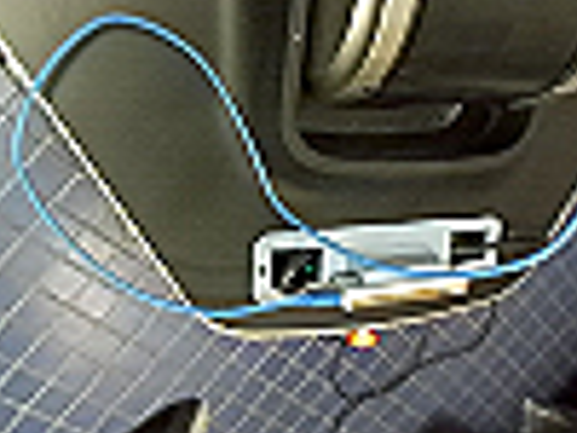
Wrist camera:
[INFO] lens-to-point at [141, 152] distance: 0.300 m
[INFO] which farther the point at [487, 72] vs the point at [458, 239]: the point at [458, 239]
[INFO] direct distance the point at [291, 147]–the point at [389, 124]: 0.131 m
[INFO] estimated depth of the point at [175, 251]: 0.321 m
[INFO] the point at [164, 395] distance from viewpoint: 0.739 m
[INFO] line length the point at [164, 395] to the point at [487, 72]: 0.630 m
